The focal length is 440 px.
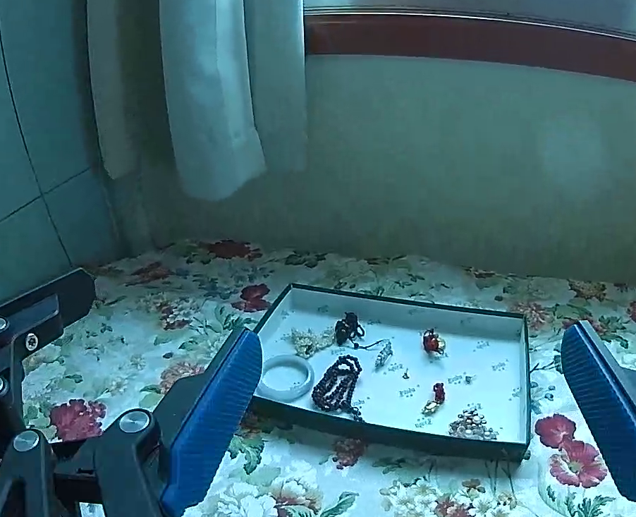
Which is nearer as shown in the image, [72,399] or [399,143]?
[72,399]

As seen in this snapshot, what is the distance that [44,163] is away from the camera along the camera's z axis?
739mm

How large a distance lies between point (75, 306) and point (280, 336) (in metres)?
0.454

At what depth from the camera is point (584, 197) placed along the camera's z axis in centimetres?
64.5

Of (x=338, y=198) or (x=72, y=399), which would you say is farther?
(x=338, y=198)

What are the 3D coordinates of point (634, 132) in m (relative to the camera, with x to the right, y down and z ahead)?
(0.524, -0.206, 0.559)

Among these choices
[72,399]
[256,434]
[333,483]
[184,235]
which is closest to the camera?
[333,483]

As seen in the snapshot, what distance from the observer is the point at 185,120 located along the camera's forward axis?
0.590m

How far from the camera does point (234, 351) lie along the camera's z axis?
0.110m

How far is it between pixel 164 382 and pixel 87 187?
57.0 centimetres

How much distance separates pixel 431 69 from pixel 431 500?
2.016 feet

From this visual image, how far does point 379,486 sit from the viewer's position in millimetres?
376

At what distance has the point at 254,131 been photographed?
2.134 feet

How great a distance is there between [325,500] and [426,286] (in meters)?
0.389

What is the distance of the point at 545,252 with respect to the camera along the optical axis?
2.353 feet

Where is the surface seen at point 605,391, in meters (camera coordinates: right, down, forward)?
(0.065, 0.033, 0.081)

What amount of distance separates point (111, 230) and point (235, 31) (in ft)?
2.009

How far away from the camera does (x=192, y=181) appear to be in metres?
0.642

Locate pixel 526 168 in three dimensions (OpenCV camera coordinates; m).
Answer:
(0.350, -0.150, 0.660)

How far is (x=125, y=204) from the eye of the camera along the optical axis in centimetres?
97.6

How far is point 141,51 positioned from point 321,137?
0.386 metres

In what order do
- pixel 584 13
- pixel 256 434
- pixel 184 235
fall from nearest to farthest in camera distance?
pixel 256 434 < pixel 584 13 < pixel 184 235
